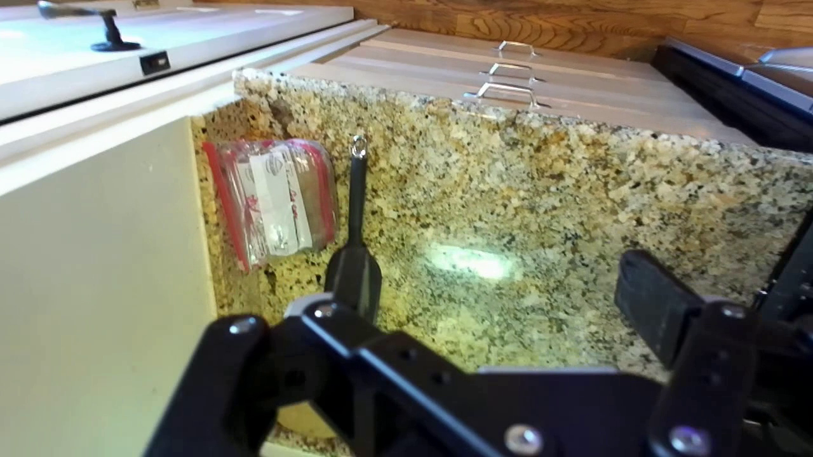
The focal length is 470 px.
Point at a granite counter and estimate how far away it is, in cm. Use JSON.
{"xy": [508, 190], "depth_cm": 64.7}
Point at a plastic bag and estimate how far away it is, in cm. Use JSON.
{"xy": [276, 197], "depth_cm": 64.4}
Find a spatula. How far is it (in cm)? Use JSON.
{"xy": [356, 267], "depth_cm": 14.9}
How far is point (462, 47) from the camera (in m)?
1.205
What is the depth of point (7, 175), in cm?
40.1
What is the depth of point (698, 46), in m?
1.147
